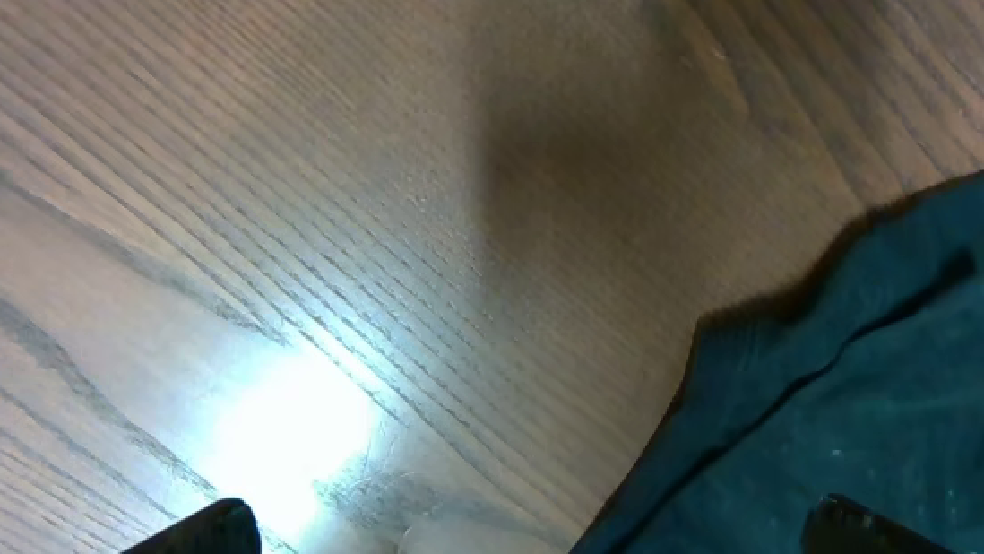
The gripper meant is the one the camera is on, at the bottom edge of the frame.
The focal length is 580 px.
From the fingertips, the distance to the dark fabric at pixel 909,402 comes to 0.230m.
